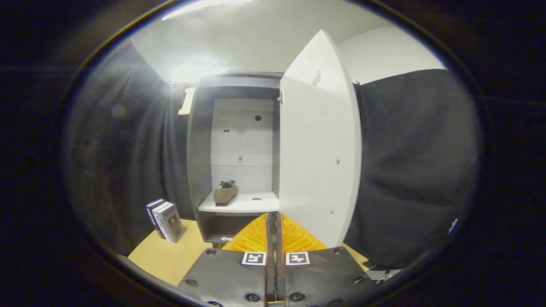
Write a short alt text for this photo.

A fisheye view of an open grey and white cabinet with a small dark object inside, seen from above a gripper with orange fingers.

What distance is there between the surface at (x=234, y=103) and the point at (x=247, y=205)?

about 64.4 centimetres

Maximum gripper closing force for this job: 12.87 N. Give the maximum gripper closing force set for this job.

The maximum gripper closing force is 12.87 N.

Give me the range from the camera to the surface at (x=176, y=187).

about 85.0 centimetres

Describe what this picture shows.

A wide-angle view shows a cabinet with its white door swung open and a brownish object inside, some books standing on a light wooden surface to the left, dark curtains behind, and a gripper with orange fingers at the bottom.

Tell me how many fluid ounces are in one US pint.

16 US fluid ounces.

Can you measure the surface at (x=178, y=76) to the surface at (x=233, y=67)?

about 54.9 centimetres

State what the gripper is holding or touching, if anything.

The gripper doesn't appear to be holding anything.

